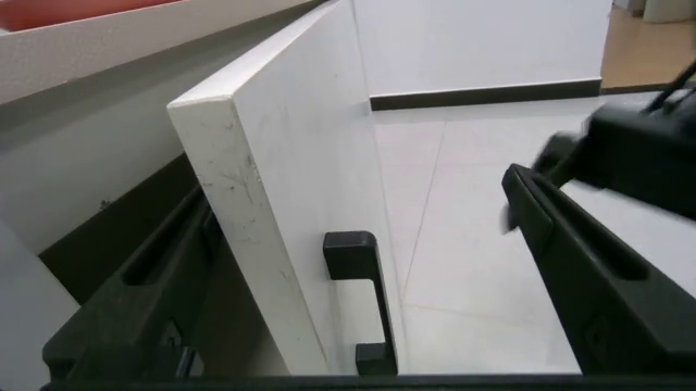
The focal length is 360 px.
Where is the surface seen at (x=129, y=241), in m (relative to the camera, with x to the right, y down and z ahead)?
(-0.117, 0.022, 0.192)

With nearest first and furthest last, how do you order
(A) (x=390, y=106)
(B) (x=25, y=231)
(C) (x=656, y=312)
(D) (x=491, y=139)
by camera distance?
(C) (x=656, y=312) < (B) (x=25, y=231) < (D) (x=491, y=139) < (A) (x=390, y=106)

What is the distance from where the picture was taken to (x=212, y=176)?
3.79 inches

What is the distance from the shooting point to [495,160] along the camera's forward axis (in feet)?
3.742

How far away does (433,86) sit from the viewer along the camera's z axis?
154.7 centimetres

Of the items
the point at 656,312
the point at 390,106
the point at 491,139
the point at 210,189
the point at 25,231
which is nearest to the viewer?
the point at 656,312

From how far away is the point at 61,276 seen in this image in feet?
0.527

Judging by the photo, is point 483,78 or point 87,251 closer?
point 87,251

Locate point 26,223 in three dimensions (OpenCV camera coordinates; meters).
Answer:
(-0.133, 0.009, 0.148)

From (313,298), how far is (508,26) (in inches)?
63.08

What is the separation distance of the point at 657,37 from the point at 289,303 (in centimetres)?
255.0

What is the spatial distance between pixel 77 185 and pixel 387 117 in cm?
137.6

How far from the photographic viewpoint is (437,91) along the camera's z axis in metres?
1.557

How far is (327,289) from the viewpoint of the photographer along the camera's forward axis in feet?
0.482

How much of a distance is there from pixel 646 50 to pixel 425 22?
3.805ft

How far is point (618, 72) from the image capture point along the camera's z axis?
154.4 cm

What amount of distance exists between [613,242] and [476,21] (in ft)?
5.127

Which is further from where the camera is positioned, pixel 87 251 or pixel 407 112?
pixel 407 112

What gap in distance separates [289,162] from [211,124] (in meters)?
0.034

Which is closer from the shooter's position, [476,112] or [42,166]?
[42,166]

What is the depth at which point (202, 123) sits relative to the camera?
0.092 meters

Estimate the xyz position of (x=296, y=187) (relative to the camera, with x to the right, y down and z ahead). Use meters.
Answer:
(-0.017, -0.005, 0.125)

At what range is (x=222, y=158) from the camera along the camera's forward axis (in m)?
0.094
